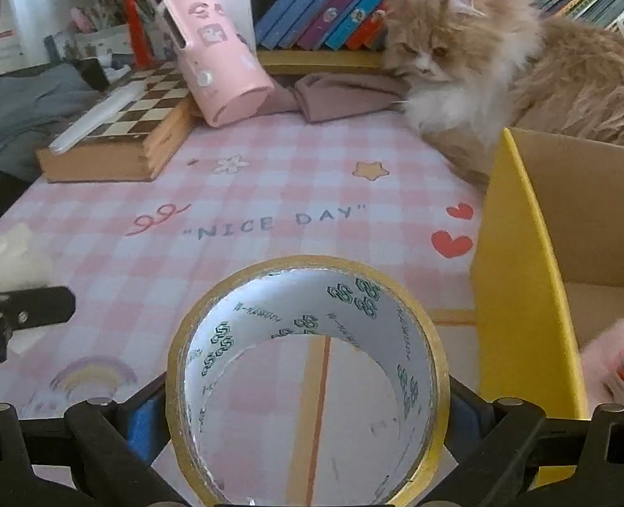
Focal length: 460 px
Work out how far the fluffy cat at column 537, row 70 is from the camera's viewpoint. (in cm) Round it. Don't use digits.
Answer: Thirty-nine centimetres
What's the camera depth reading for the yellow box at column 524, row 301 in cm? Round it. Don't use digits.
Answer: Nineteen centimetres
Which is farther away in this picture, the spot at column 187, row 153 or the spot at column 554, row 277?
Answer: The spot at column 187, row 153
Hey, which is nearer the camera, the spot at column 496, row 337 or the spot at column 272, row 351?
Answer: The spot at column 496, row 337
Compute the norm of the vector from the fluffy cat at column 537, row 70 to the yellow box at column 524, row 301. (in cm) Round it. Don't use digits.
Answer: Thirty-one centimetres
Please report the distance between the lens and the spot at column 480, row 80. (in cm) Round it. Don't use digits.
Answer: Forty-three centimetres
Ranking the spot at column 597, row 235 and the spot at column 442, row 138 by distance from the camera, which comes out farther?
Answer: The spot at column 442, row 138
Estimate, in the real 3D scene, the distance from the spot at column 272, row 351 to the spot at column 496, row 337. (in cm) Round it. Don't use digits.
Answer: Thirteen centimetres
